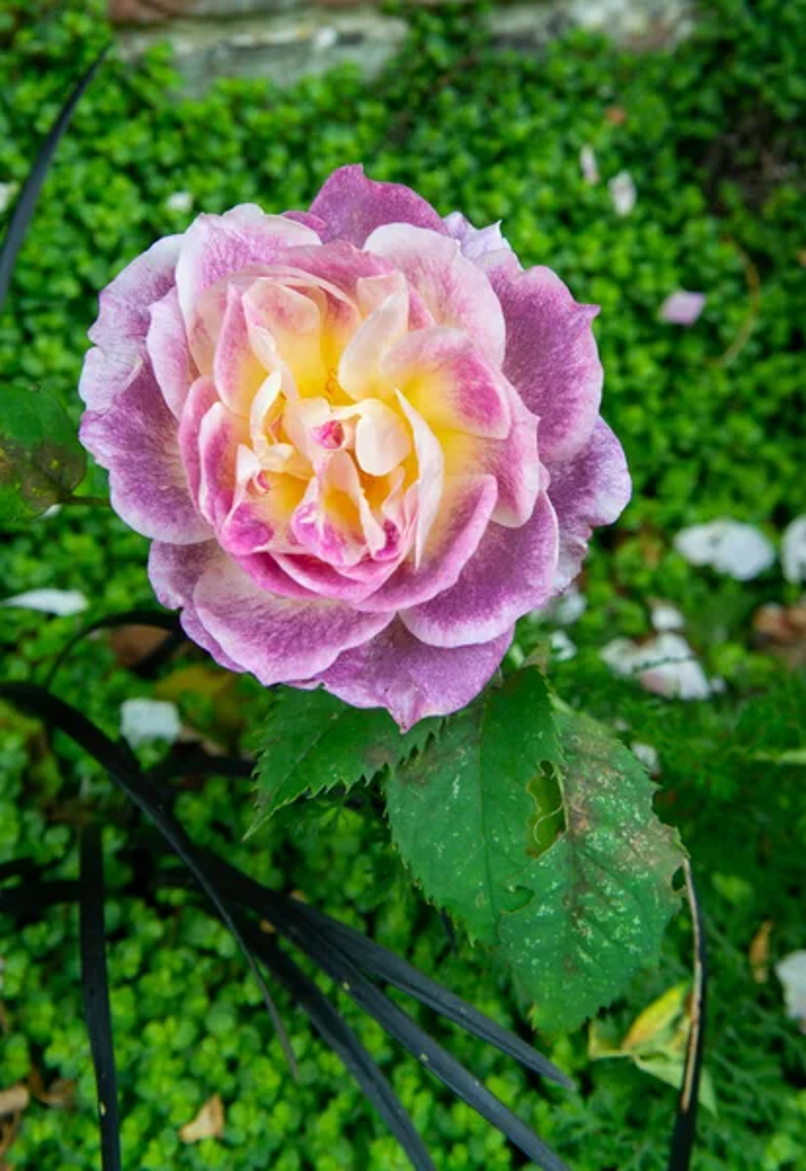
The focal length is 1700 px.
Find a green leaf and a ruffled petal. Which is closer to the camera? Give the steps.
Green leaf: at (539, 846), depth ≈ 28.7 cm
Ruffled petal: at (412, 674), depth ≈ 25.5 cm
Compare the depths: 25.5 < 28.7
Closer to the camera: ruffled petal
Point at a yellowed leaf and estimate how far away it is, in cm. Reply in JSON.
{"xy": [656, 1019], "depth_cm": 36.7}
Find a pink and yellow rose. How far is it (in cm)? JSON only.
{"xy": [354, 440], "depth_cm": 24.8}
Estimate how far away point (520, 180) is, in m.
0.534
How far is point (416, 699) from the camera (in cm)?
25.4
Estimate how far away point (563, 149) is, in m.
0.546
